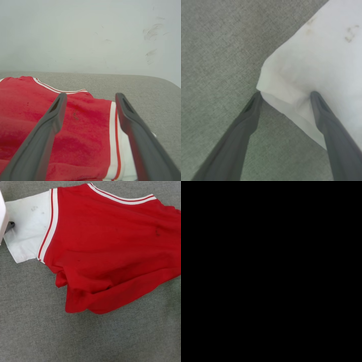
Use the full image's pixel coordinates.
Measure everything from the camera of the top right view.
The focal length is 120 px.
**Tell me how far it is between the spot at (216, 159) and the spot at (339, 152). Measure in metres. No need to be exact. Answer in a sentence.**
The segment joining the spot at (216, 159) and the spot at (339, 152) has a length of 0.06 m.

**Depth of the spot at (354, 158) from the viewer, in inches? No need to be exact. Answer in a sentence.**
From the viewpoint of this photo, the spot at (354, 158) is 2 in away.

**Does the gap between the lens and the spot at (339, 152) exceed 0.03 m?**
yes

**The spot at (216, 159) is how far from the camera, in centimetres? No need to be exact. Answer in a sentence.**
From where the picture was taken, the spot at (216, 159) is about 6 cm away.

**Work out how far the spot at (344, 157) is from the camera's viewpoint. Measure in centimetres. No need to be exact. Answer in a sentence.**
The spot at (344, 157) has a depth from the camera of 5 cm.

